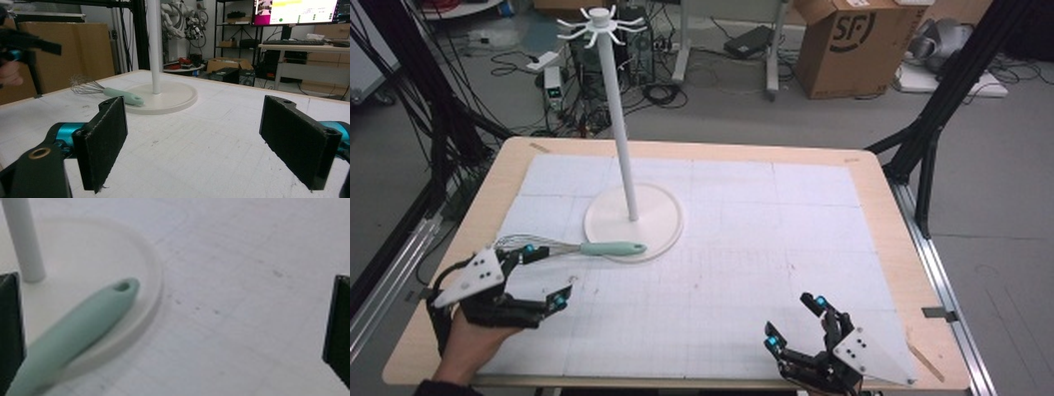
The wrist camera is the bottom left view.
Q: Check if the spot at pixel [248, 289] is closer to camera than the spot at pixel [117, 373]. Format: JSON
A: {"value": false}
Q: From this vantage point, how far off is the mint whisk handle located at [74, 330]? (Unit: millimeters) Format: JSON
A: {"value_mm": 240}
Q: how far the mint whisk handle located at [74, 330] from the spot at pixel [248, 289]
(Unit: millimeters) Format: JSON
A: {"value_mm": 151}
